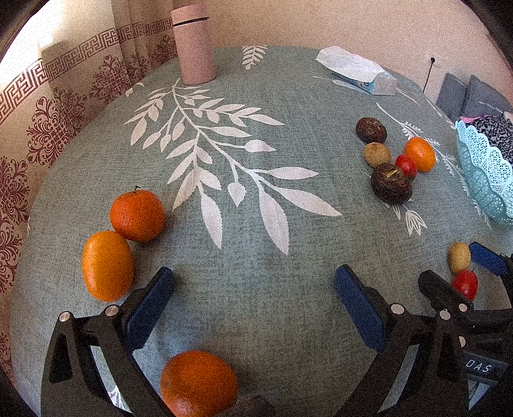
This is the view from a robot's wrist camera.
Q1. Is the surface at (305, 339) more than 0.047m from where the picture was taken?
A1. yep

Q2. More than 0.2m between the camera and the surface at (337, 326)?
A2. nope

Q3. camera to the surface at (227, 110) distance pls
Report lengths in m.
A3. I'd say 0.223m.

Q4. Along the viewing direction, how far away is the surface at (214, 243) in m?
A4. Its depth is about 0.127m.

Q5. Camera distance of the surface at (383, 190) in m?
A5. Looks like 0.136m.

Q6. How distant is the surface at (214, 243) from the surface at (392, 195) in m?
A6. roughly 0.142m

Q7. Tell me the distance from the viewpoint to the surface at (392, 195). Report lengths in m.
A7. The depth is 0.132m.

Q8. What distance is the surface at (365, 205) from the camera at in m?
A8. 0.143m or so.

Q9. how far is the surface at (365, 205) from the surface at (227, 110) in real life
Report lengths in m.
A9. Looks like 0.191m.

